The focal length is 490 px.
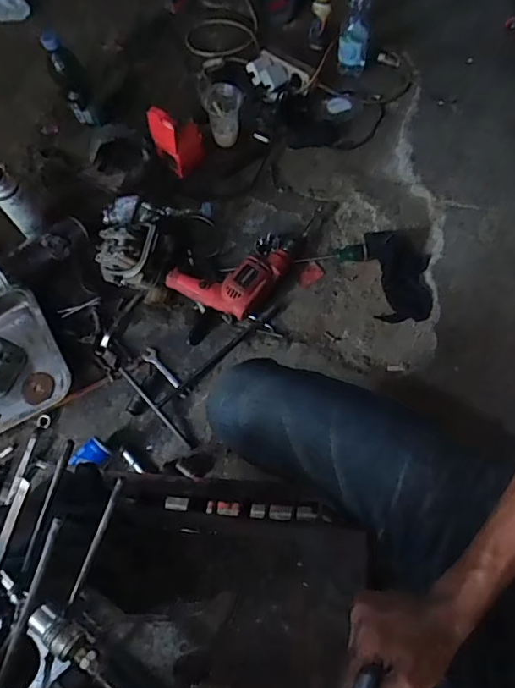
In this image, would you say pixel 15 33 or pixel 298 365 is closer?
pixel 298 365

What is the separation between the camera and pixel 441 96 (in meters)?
1.130

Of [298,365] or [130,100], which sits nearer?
[298,365]

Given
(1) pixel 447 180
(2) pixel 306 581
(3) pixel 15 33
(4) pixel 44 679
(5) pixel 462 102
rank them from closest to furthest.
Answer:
(4) pixel 44 679 < (2) pixel 306 581 < (1) pixel 447 180 < (5) pixel 462 102 < (3) pixel 15 33

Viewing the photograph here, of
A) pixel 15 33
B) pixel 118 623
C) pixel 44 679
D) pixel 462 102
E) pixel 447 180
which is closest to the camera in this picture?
pixel 44 679

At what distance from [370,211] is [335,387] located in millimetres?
558

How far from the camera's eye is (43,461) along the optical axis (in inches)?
36.15

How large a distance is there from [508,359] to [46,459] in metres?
0.857

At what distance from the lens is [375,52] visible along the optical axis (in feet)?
3.877

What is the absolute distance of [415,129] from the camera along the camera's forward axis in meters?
1.081

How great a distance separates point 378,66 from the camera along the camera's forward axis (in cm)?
118.9

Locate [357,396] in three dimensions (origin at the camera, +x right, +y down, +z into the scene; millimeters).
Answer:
(126, 66, 609)

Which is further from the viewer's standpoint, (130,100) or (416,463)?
(130,100)

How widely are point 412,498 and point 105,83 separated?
4.275 ft

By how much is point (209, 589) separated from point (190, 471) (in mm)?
352

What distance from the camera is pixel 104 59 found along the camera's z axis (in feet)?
4.292

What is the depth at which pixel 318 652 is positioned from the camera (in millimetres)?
503

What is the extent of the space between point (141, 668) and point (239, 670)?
0.138 meters

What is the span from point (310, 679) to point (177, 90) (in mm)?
1159

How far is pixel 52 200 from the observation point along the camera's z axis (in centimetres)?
106.6

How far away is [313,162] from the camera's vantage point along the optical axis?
1101 mm

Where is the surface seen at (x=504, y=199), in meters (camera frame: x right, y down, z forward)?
(0.509, -0.298, 0.983)

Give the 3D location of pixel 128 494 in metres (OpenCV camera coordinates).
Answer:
(-0.153, 0.181, 0.599)
